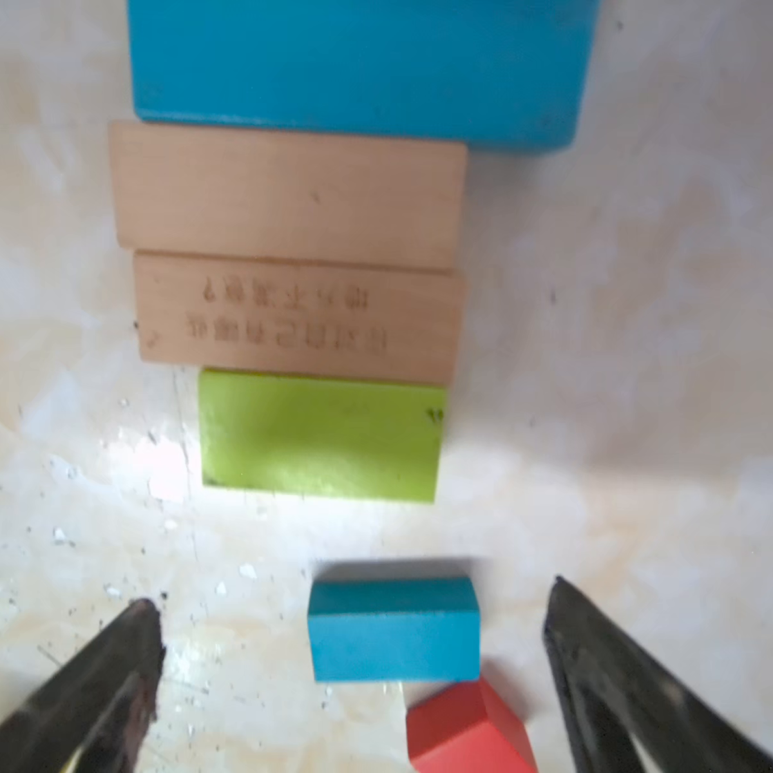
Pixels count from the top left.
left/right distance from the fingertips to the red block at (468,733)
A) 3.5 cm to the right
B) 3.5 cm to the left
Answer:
A
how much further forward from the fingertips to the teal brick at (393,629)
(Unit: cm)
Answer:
2.0 cm.
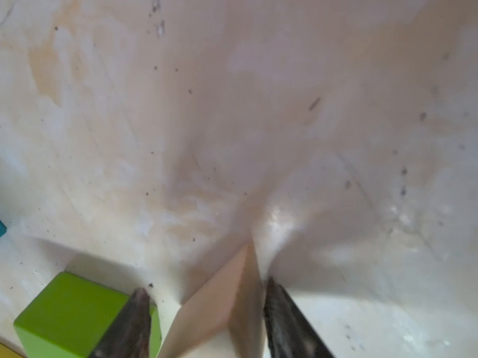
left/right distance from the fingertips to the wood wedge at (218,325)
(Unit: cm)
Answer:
0.3 cm to the right.
